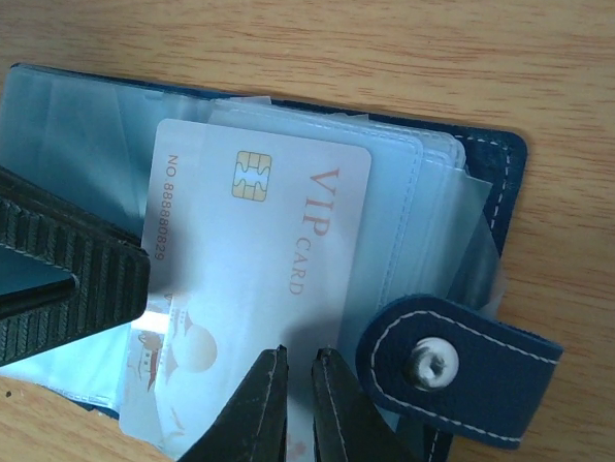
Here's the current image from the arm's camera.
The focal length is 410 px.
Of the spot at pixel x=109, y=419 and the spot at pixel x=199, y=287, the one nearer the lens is the spot at pixel x=199, y=287.
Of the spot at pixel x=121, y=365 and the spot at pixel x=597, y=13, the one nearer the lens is the spot at pixel x=597, y=13.
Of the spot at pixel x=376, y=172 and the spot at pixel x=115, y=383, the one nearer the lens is the spot at pixel x=376, y=172.
